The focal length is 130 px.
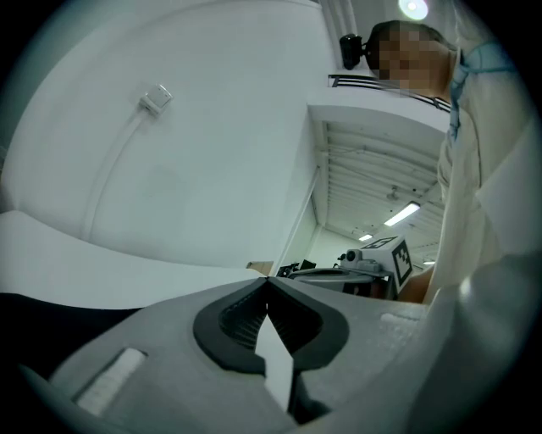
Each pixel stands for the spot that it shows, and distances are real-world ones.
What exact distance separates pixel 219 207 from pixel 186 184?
22.1 centimetres

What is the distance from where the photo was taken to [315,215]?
13.428 feet

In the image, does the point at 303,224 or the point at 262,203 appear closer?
the point at 262,203

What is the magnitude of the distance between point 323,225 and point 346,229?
0.934 m

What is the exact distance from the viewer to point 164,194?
0.412 meters

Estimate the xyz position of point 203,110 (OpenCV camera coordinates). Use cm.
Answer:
(-27.5, -44.2, 41.2)

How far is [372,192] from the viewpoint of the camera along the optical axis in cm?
212.0

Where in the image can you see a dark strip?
(50,308)

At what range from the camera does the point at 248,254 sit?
1.041 metres

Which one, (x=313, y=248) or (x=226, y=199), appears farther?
(x=313, y=248)

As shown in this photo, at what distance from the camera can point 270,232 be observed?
1270mm

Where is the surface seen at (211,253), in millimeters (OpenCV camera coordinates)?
(-339, 220, 695)

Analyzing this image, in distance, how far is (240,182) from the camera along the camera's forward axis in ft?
2.433

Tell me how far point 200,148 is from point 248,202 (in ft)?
1.493

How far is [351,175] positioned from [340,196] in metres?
0.844

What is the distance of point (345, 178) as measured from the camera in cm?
221.0

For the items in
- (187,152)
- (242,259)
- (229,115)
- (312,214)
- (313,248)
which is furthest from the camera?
(313,248)

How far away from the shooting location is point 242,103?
54.4cm
